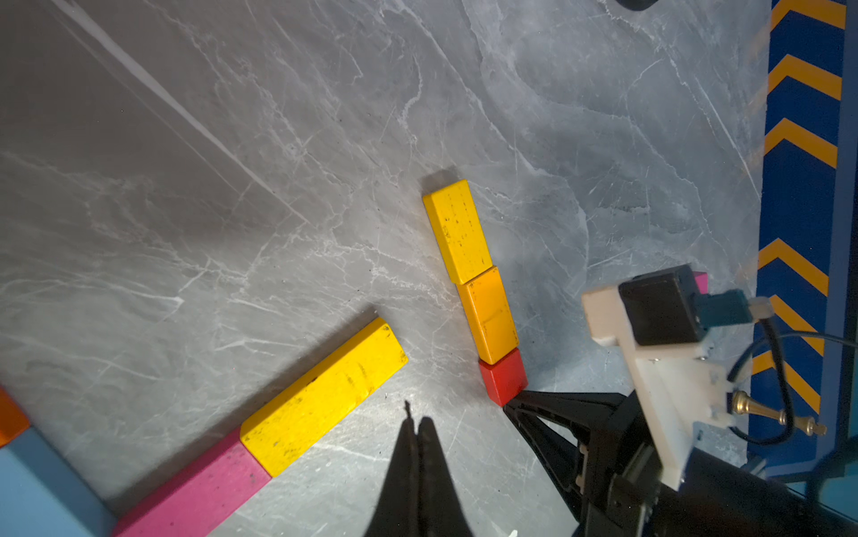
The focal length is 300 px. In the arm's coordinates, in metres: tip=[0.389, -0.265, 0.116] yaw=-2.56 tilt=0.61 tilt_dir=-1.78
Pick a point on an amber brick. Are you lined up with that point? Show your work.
Amber brick: pixel (492, 316)
Where the gripper would land if lowered straight down: (353, 352)
Error right in the image: about 0.098 m
Error up in the image: about 0.010 m
Image right, in the arm's axes = (cos(yaw), sin(yaw)) = (cos(-2.56), sin(-2.56)) = (-0.836, -0.549)
Image up, in the arm's axes = (-sin(yaw), cos(yaw)) = (0.549, -0.836)
Move = error right * image right + error up * image up = 0.098 * (-0.836, -0.549) + 0.010 * (0.549, -0.836) = (-0.076, -0.062) m
Target = tip + move = (0.389, -0.265) + (-0.076, -0.062) = (0.313, -0.327) m
Distance to move = sqrt((-0.076)^2 + (-0.062)^2) = 0.098 m
Lined up (within 0.02 m)? 0.098 >= 0.02, so no
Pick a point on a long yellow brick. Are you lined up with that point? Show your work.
Long yellow brick: pixel (325, 399)
Where the gripper would land if lowered straight down: (353, 352)
Error right in the image: about -0.016 m
Error up in the image: about -0.023 m
Image right, in the arm's axes = (cos(yaw), sin(yaw)) = (cos(-2.56), sin(-2.56)) = (-0.836, -0.549)
Image up, in the arm's axes = (-sin(yaw), cos(yaw)) = (0.549, -0.836)
Move = error right * image right + error up * image up = -0.016 * (-0.836, -0.549) + (-0.023) * (0.549, -0.836) = (0.001, 0.028) m
Target = tip + move = (0.389, -0.265) + (0.001, 0.028) = (0.390, -0.237) m
Distance to move = sqrt(0.001^2 + 0.028^2) = 0.028 m
Lined up (within 0.02 m)? 0.028 >= 0.02, so no
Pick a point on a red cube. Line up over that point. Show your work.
Red cube: pixel (504, 381)
Where the gripper would land if lowered straight down: (353, 352)
Error right in the image: about 0.112 m
Error up in the image: about -0.038 m
Image right, in the arm's axes = (cos(yaw), sin(yaw)) = (cos(-2.56), sin(-2.56)) = (-0.836, -0.549)
Image up, in the arm's axes = (-sin(yaw), cos(yaw)) = (0.549, -0.836)
Move = error right * image right + error up * image up = 0.112 * (-0.836, -0.549) + (-0.038) * (0.549, -0.836) = (-0.114, -0.030) m
Target = tip + move = (0.389, -0.265) + (-0.114, -0.030) = (0.275, -0.295) m
Distance to move = sqrt((-0.114)^2 + (-0.030)^2) = 0.118 m
Already lined up (within 0.02 m)? 0.118 >= 0.02, so no
